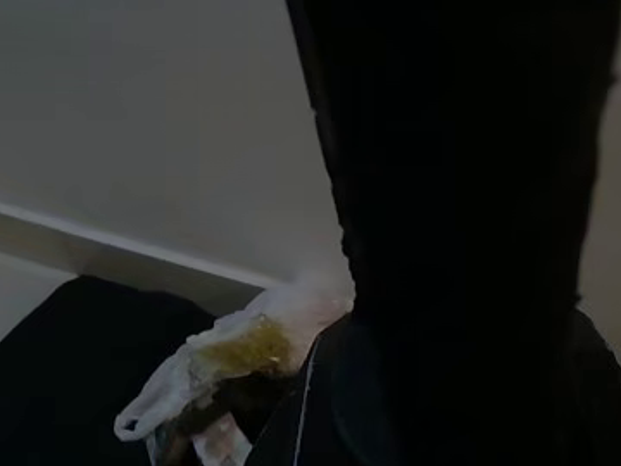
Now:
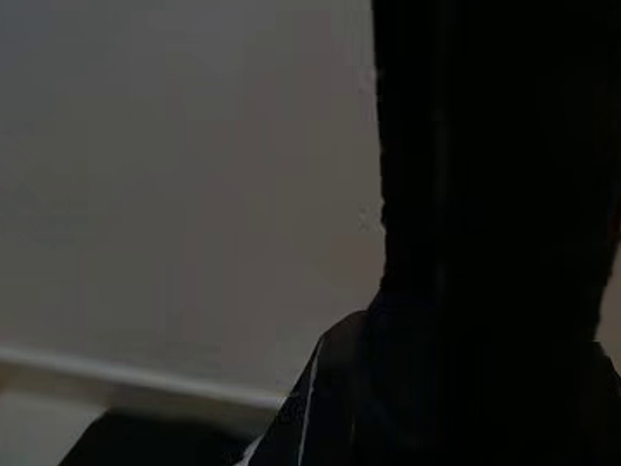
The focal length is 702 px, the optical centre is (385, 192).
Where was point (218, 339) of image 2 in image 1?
[201, 207]
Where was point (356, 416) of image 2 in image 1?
on the gripper
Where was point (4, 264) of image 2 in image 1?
out of view
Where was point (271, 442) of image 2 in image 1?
on the gripper
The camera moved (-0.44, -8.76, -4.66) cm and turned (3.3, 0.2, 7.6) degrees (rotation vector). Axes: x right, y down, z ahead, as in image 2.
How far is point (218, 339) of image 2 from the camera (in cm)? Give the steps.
Same point in image 1: (201, 207)
Lens distortion: small
Without the rotation = (201, 207) rotated by (-3.3, -0.2, -7.6) degrees = (204, 272)
Disparity in y = 272 - 339 = -67 px
Pixels from centre = 272 - 192 = 80 px
Depth = (focal length * move down - pixels from centre * move ahead) / disparity = (702 * (-8.76) - 80 * (-4.66)) / (-67) = (-6149.52 - (-372.8)) / (-67) = -5776.72 / (-67) = 86.2 cm
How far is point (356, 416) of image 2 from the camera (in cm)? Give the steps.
Same point in image 1: it moves with the camera, so can't triangulate
Estimated depth ≈ 7.3 cm
